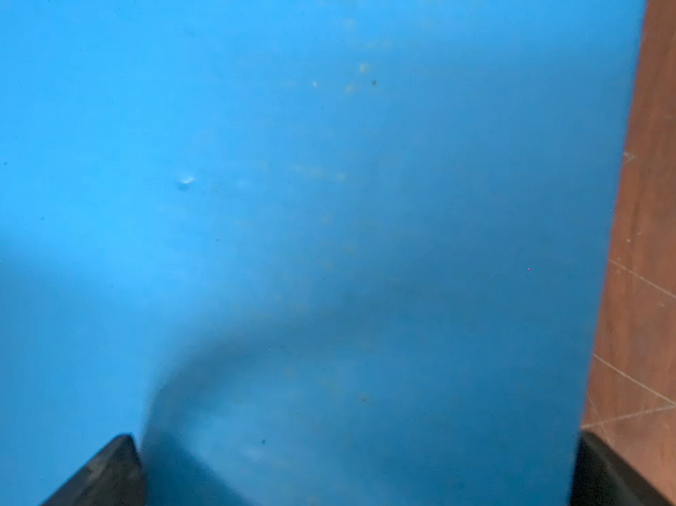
the blue box at (223,85) approach-axis distance ahead of gripper ... 2.2 cm
shift to point the gripper at the blue box at (223,85) ... 2.7 cm left; 6.9 cm up
